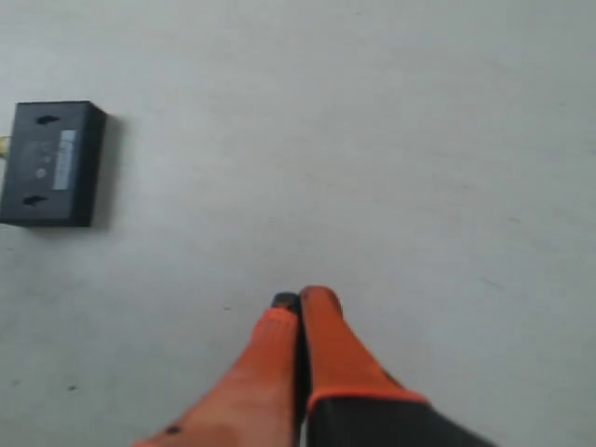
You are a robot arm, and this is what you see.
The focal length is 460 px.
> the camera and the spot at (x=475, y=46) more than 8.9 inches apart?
Yes
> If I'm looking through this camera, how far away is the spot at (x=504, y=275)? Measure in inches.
Approximately 11.3 inches
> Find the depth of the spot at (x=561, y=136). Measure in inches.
Approximately 11.5 inches
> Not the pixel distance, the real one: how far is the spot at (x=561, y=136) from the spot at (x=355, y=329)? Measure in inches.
Approximately 7.0 inches
